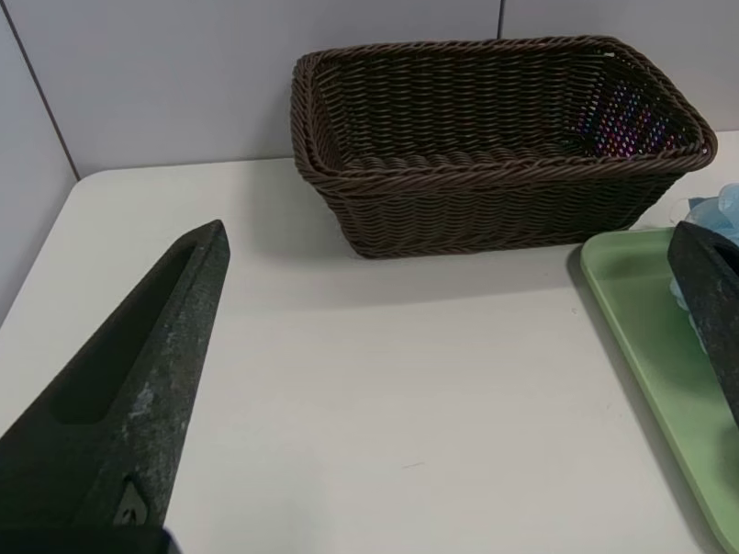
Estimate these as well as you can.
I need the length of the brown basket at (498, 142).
29.2 cm
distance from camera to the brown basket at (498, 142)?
57.4 cm
